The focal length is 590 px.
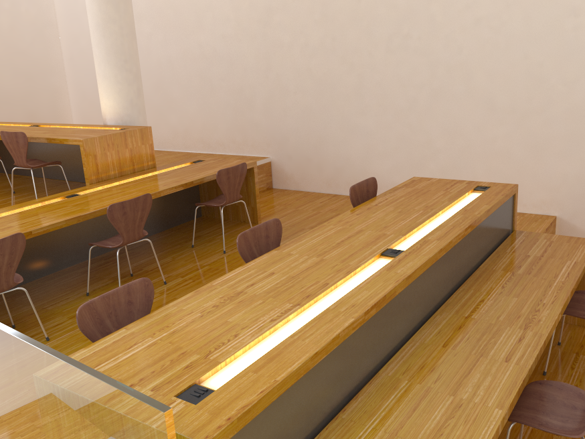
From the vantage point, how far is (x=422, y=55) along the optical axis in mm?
5653

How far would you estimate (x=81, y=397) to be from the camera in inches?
66.9

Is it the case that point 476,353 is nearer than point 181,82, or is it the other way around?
point 476,353

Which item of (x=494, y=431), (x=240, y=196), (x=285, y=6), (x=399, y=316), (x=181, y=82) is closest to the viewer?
(x=494, y=431)

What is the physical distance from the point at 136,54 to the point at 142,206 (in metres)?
2.32

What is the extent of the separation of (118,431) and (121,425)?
0.03 m

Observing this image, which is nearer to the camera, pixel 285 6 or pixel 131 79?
pixel 131 79

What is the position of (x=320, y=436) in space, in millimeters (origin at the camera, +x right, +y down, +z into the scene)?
(97, 756, 2073)

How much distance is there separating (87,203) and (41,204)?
40 centimetres

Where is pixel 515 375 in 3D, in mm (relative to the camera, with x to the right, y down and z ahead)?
(885, 620, 2373)

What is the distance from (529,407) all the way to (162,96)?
6.32 m

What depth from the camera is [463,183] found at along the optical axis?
4179 millimetres

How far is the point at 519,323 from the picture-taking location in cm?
280

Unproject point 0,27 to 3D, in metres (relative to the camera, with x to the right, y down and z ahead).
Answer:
(-3.89, -2.55, 7.84)

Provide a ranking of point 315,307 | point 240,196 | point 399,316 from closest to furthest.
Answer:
point 315,307
point 399,316
point 240,196

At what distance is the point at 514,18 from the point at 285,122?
2.65m

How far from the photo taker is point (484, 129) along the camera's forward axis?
18.1 ft

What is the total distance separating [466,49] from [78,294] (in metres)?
3.93

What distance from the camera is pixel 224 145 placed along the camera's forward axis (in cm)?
735

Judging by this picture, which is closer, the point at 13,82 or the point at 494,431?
the point at 494,431

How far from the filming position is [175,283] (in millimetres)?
4318

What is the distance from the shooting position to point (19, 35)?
26.5 ft

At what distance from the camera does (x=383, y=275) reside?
8.67 ft
